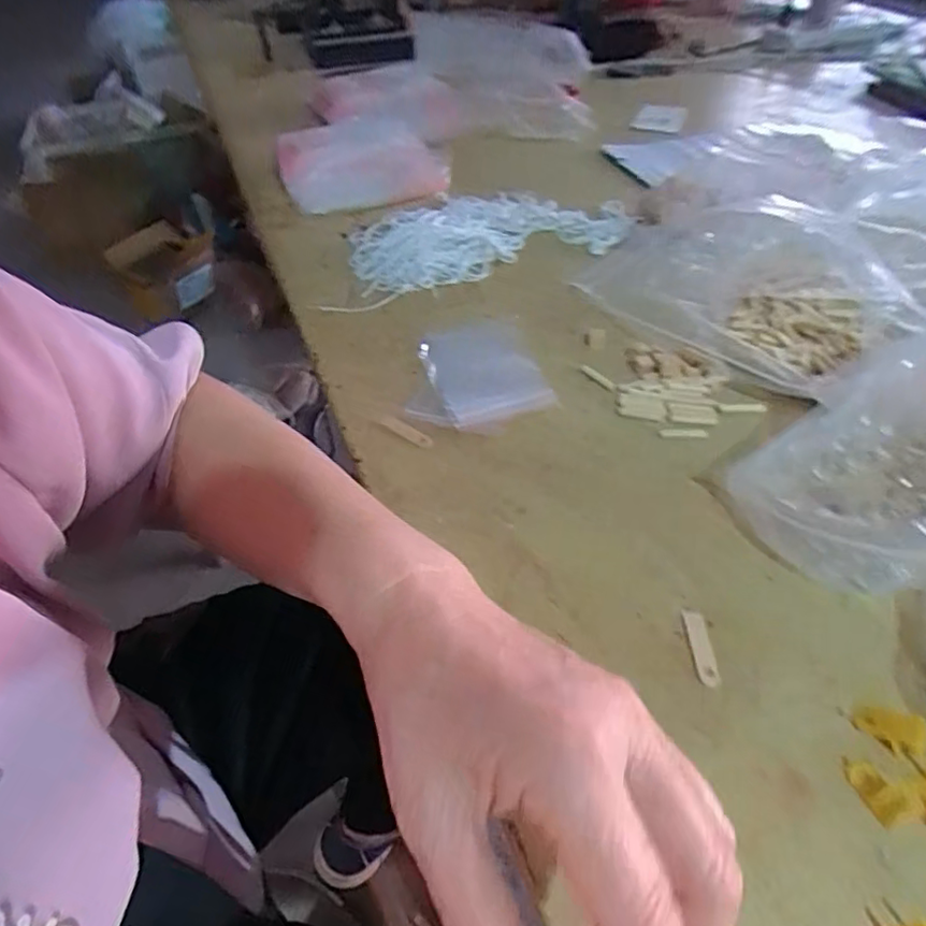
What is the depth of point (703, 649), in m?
0.315
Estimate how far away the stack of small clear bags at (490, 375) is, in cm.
47.0
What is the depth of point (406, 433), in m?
0.428
